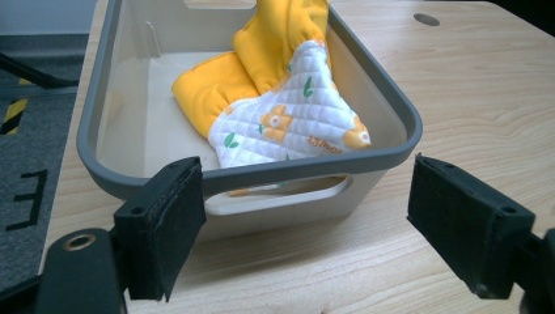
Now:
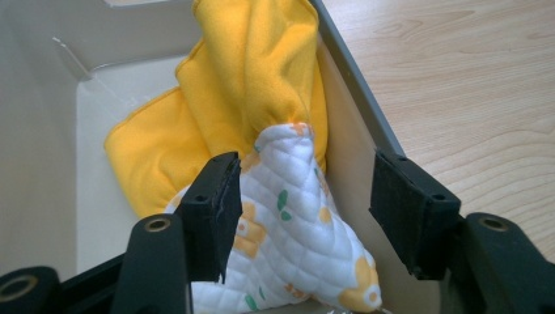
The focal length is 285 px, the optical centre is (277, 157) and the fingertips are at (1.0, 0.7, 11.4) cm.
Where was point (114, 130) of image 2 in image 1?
[183, 75]
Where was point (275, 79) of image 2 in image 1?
[307, 18]
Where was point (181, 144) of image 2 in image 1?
[232, 81]
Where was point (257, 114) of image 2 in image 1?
[295, 36]
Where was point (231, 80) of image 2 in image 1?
[277, 24]
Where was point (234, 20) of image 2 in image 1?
out of view
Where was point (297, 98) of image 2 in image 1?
[319, 30]
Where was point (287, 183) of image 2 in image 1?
[311, 72]
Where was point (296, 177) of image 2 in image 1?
[317, 67]
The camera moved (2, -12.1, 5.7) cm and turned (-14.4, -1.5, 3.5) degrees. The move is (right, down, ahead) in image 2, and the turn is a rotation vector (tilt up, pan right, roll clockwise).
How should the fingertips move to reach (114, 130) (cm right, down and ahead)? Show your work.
Match in image 1: (183, 75)
Lens distortion: small
With the camera's turn undone = (183, 75) rotated by (14.4, 1.5, -3.5) degrees = (174, -3)
Shift in y = -3 - 130 = -133 px
Pixels from centre = -3 - 157 = -160 px
Depth = (focal length * move down - pixels from centre * move ahead) / shift = (285 * (-12.1) - (-160) * 5.7) / (-133) = (-3448.5 - (-912)) / (-133) = -2536.5 / (-133) = 19.1 cm
Right of the camera = (x - centre x) * depth / focal length = (114 - 277) * 19.1 / 285 = -10.9 cm
Down from the camera = (y - centre y) * depth / focal length = (130 - 157) * 19.1 / 285 = -1.8 cm
Offset = (right, down, depth) - fingertips = (-10.9, -1.8, 19.1) - (1.0, 0.7, 11.4) = (-11.9, -2.5, 7.7) cm
Between the fingers? no
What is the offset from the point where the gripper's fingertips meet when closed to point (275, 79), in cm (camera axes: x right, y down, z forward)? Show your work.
Match in image 1: (307, 18)
Lens distortion: small
With the camera's turn undone = (307, 18) rotated by (14.4, 1.5, -3.5) degrees = (308, -88)
Shift in y = -88 - 79 = -167 px
Pixels from centre = -88 - 157 = -245 px
Depth = (focal length * move down - pixels from centre * move ahead) / shift = (285 * (-12.1) - (-245) * 5.7) / (-167) = (-3448.5 - (-1396.5)) / (-167) = -2052 / (-167) = 12.3 cm
Right of the camera = (x - centre x) * depth / focal length = (275 - 277) * 12.3 / 285 = -0.1 cm
Down from the camera = (y - centre y) * depth / focal length = (79 - 157) * 12.3 / 285 = -3.4 cm
Offset = (right, down, depth) - fingertips = (-0.1, -3.4, 12.3) - (1.0, 0.7, 11.4) = (-1.1, -4.1, 0.9) cm
Between the fingers? no
